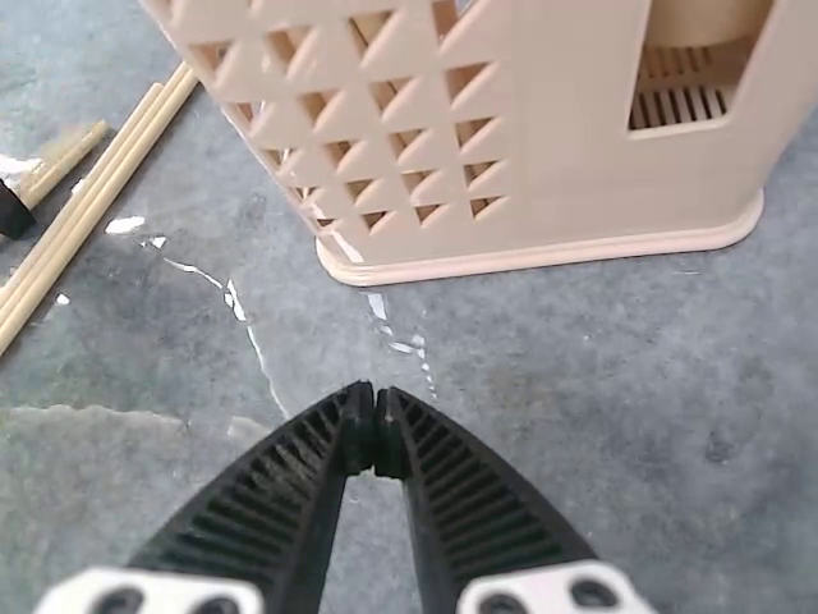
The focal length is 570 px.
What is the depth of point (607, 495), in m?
0.157
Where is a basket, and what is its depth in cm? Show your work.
Position in the image: (511, 166)
Opposite edges: (247, 143), (787, 143)
Size in pixels = 787 − 247 = 540 px
True size ≈ 13.0 cm
Distance from the camera = focal length × true size / size in pixels = 570 × 13.0 / 540 = 13.7 cm
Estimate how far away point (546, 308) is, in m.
0.183
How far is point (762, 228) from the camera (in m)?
0.181
